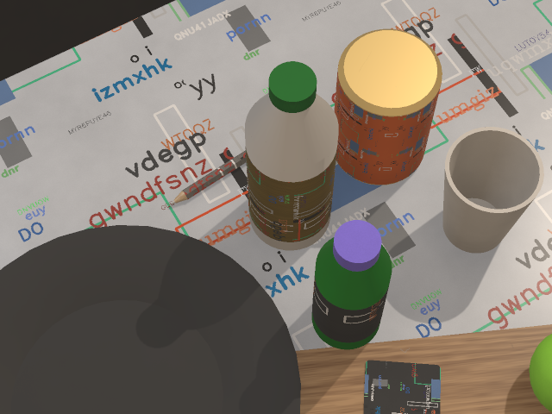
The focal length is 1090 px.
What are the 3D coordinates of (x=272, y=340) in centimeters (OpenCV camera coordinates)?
(-0.2, 9.5, 77.5)

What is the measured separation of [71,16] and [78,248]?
309 millimetres

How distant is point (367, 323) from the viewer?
74.9 cm

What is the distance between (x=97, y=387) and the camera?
2.530ft

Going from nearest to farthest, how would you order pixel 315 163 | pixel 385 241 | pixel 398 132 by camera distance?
pixel 315 163, pixel 398 132, pixel 385 241

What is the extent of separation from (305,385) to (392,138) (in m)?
0.188

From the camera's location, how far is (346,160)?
2.738 feet

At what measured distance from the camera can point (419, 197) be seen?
0.844m

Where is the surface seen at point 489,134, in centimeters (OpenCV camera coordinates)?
(15.2, -5.1, 77.3)

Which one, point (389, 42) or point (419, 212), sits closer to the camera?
point (389, 42)

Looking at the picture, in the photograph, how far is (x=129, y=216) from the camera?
837mm

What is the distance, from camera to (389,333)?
2.605 feet

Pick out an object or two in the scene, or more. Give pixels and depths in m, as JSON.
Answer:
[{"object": "can", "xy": [385, 104], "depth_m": 0.753}, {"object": "bottle", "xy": [350, 285], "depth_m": 0.698}]

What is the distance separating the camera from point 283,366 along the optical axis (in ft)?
2.511

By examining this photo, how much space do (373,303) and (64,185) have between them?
0.910 ft

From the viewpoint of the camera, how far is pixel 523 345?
78.9 cm

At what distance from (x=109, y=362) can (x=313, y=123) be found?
0.767 ft

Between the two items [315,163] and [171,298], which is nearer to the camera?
[315,163]
